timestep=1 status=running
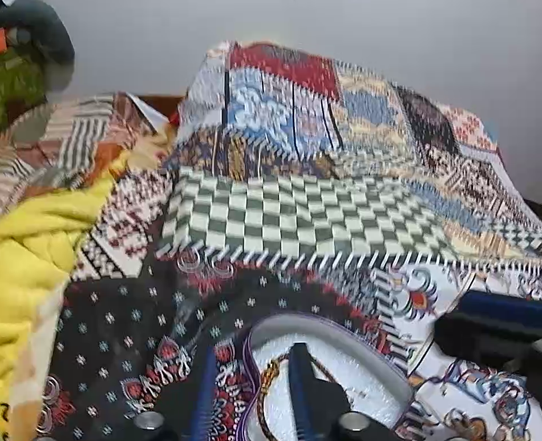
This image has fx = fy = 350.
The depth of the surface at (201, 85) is 62.2 cm.
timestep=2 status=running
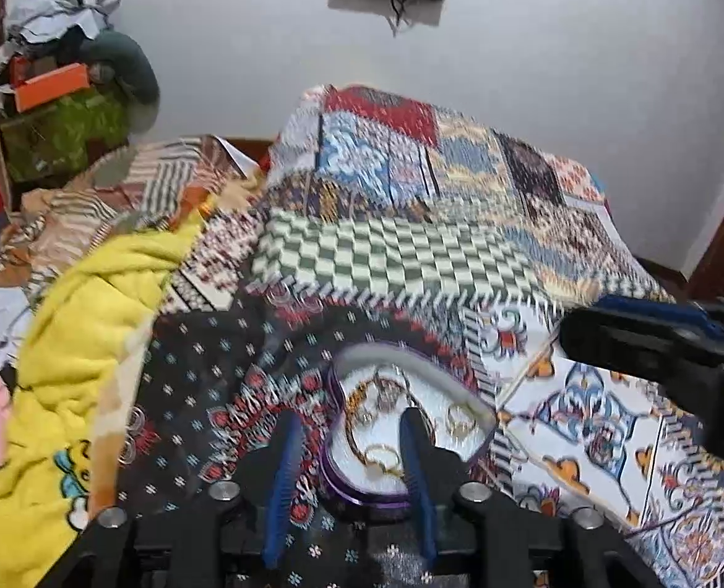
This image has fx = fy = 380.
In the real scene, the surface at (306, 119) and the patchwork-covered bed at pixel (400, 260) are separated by 45.3 cm, point to point.
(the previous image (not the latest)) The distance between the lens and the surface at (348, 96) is 71.7 cm.
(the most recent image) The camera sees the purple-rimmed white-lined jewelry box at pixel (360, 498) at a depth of 15.5 cm.
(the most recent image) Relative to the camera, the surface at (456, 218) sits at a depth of 48.2 cm.
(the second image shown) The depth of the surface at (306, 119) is 64.9 cm.
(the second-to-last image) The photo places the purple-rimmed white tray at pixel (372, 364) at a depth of 18.8 cm.
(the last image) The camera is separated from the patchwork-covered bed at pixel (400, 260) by 33.3 cm.
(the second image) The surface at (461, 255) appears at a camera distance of 34.1 cm.
